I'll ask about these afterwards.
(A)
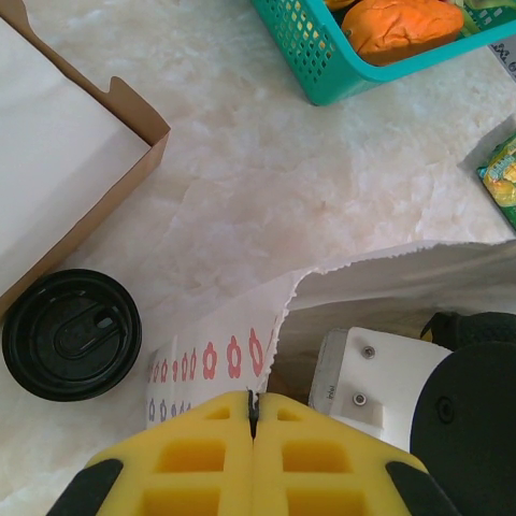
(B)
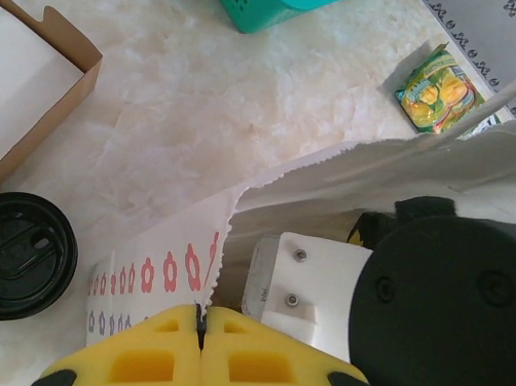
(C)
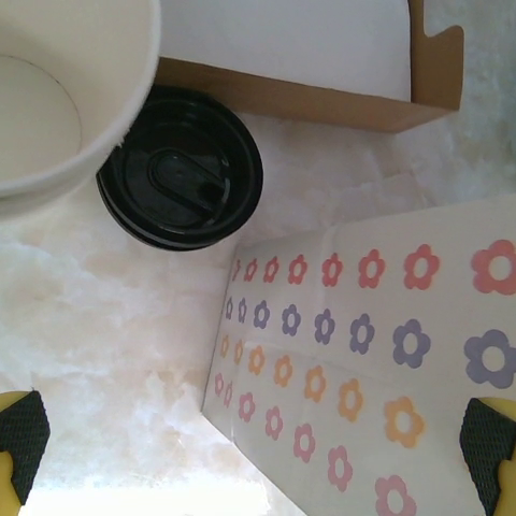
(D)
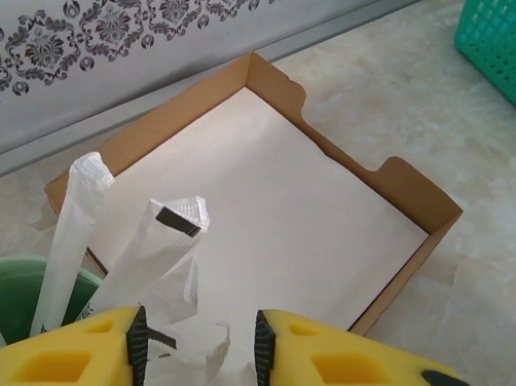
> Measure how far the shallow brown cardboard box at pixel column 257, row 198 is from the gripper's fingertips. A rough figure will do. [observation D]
233 mm
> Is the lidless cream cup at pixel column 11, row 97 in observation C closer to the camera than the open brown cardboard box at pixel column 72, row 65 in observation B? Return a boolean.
true
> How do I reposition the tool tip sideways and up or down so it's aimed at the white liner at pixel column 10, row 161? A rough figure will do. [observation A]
left: 185 mm; up: 1 mm
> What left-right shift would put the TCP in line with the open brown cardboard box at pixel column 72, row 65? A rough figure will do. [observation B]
left: 114 mm
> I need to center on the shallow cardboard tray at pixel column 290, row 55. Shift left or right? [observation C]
right
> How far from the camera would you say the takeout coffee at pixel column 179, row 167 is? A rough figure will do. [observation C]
238 mm
